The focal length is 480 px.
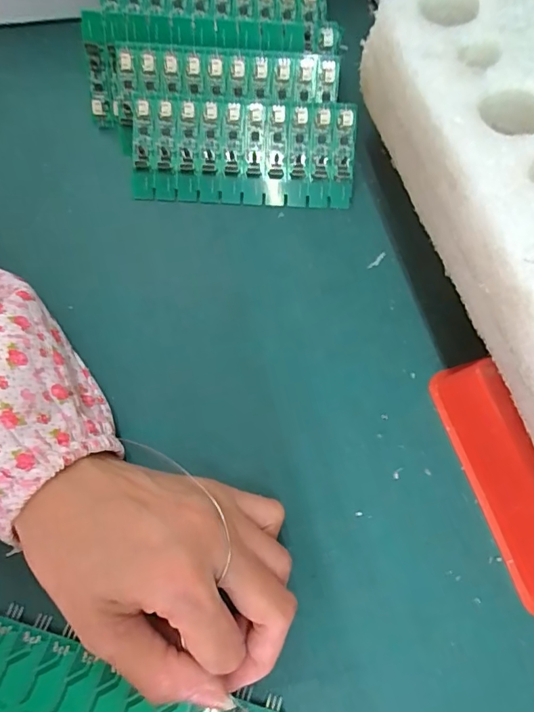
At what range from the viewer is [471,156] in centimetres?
20.1

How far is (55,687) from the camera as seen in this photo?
20.1cm

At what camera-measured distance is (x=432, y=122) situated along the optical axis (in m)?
0.212

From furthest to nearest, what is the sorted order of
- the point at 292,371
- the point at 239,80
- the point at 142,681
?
the point at 239,80, the point at 292,371, the point at 142,681

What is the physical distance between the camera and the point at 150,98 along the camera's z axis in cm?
30.8

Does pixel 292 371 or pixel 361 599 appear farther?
pixel 292 371

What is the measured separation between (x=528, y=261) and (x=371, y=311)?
0.114m

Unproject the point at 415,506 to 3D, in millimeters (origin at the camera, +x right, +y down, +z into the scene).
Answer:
(77, 79, 244)

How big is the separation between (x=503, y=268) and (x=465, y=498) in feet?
0.406

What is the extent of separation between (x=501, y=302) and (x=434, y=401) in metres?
0.086

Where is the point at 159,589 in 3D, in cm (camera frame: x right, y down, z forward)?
(-3.9, 8.6, 17.1)

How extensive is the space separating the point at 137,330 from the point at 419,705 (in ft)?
0.774

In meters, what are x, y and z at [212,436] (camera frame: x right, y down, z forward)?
(-0.029, 0.044, 0.253)

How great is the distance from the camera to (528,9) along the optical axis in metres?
0.227

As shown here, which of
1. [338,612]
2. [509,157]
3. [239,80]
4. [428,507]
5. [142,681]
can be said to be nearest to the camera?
[142,681]

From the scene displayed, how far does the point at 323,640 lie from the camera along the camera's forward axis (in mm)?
217

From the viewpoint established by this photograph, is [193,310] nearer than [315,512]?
No

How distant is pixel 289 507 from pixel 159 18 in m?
0.305

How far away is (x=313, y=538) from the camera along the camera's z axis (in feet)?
0.769

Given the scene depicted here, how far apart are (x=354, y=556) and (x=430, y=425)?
82mm

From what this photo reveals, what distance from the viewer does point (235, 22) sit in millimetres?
313

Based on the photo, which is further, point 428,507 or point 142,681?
point 428,507

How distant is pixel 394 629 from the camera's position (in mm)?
220
